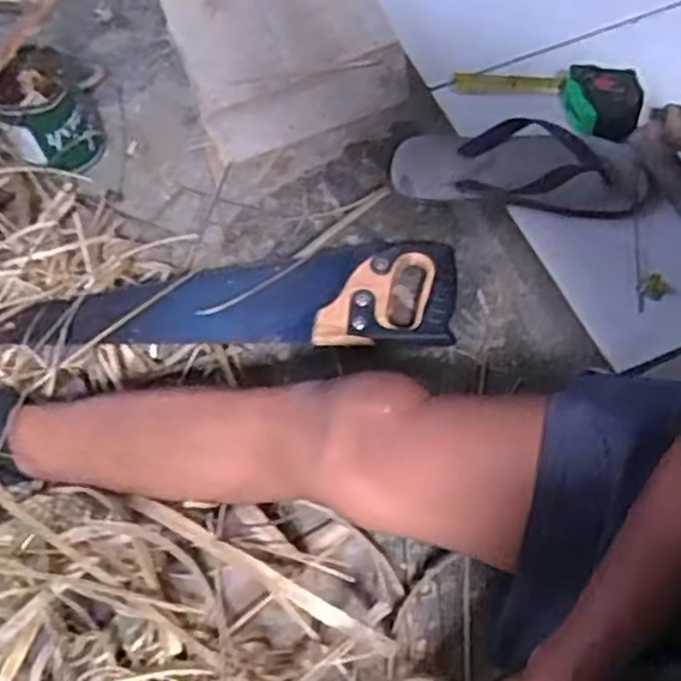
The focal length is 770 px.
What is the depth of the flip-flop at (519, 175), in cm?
79.7
